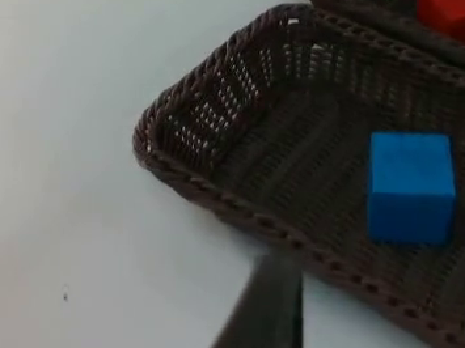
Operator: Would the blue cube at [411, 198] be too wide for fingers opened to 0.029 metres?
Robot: yes
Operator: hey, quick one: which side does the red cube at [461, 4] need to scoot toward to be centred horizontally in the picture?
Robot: left
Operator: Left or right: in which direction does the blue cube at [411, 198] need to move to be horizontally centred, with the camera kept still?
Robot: left
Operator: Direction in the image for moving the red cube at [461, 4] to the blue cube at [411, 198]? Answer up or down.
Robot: down
